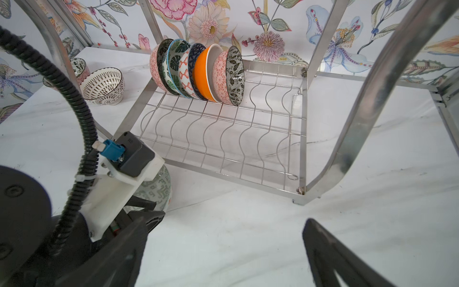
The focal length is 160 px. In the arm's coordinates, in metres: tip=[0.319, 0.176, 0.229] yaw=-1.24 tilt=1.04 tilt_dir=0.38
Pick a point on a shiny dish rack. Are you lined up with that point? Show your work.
Shiny dish rack: at (224, 138)
Spot straight below the gripper: (232, 239)
Error right in the picture ≈ -0.013 m
Error up in the picture ≈ 0.189 m
Picture right, in the arm's axes = (cos(yaw), sin(yaw)) = (cos(-1.24), sin(-1.24)) = (0.325, -0.946)
Picture up, in the arm's axes = (-sin(yaw), cos(yaw)) = (0.946, 0.325)
Move = error right · picture right + error up · picture up = -0.013 · (0.325, -0.946) + 0.189 · (0.946, 0.325) = (0.175, 0.074) m
Goal = tip + move = (0.319, 0.176) + (0.175, 0.074) = (0.494, 0.250) m
Distance to move = √(0.175² + 0.074²) = 0.190 m
Lined up (within 0.02 m)? 0.190 ≥ 0.02, so no
